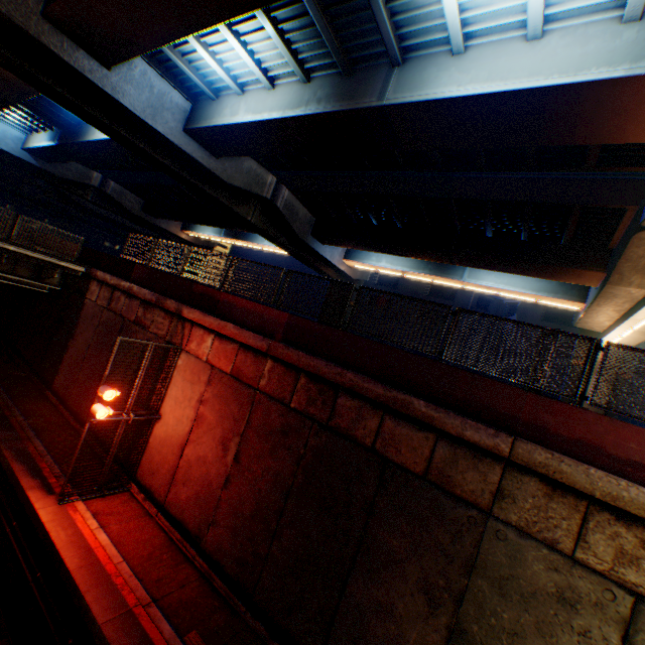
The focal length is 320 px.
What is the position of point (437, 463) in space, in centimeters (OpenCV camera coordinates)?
(228, 277, 636)

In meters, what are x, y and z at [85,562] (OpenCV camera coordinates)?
(-5.58, 5.65, 7.59)

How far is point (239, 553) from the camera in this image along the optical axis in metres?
8.28

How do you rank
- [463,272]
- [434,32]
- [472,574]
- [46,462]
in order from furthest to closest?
[463,272]
[46,462]
[434,32]
[472,574]

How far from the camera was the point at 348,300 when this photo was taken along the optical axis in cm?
848

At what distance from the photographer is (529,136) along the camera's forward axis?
29.0 feet

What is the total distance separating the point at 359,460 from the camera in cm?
721

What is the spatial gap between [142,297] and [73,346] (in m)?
5.79

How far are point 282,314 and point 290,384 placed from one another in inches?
82.4

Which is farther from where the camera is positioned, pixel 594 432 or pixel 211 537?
pixel 211 537

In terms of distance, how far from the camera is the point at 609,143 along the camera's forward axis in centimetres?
822

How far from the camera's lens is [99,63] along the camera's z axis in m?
12.2

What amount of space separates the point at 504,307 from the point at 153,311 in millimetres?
37791

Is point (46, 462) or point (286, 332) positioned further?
point (46, 462)

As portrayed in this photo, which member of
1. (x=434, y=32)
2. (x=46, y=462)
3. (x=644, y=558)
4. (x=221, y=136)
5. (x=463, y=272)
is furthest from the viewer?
(x=463, y=272)

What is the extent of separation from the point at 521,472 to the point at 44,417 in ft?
54.6

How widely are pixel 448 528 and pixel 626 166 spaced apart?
12.7 meters

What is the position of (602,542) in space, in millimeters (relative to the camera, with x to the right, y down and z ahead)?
(4309, 3393, 4969)

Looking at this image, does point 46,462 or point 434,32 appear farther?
point 46,462

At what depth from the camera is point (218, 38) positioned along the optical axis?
1135cm

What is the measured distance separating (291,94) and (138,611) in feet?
51.2

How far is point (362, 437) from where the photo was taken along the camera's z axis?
724cm

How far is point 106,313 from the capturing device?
565 inches
